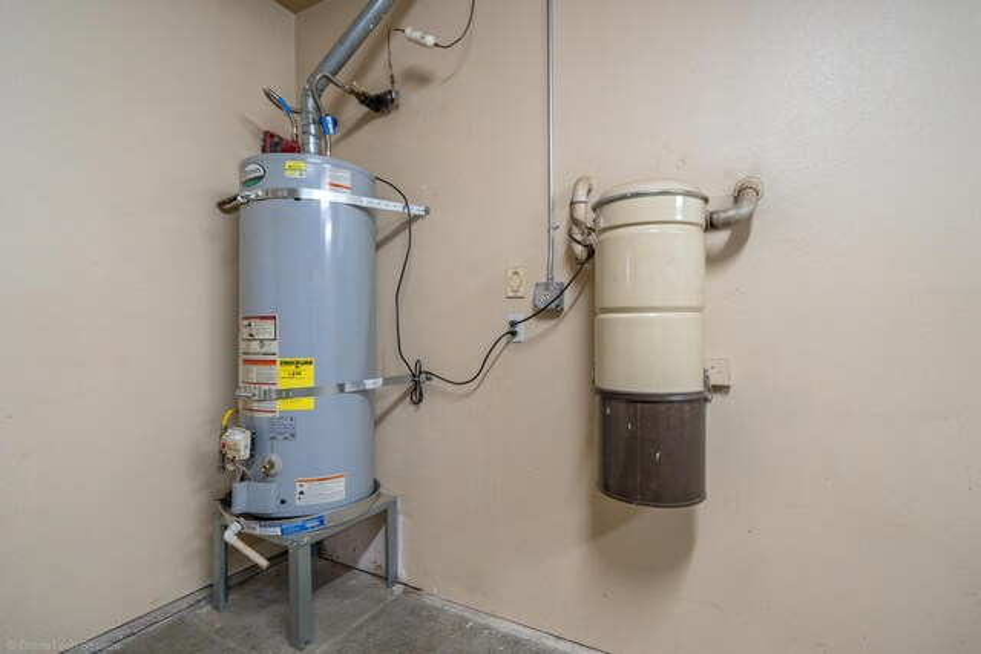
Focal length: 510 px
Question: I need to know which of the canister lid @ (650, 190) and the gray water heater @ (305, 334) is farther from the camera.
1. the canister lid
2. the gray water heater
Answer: 2.

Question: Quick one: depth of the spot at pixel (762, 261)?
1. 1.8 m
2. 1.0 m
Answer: 1.

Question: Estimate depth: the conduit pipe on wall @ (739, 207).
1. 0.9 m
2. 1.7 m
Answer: 2.

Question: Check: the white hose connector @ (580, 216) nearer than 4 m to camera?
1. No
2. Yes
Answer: 2.

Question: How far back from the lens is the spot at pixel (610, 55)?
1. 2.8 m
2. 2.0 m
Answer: 2.

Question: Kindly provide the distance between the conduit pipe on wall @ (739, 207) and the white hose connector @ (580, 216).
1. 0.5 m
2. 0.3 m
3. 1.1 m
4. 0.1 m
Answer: 1.

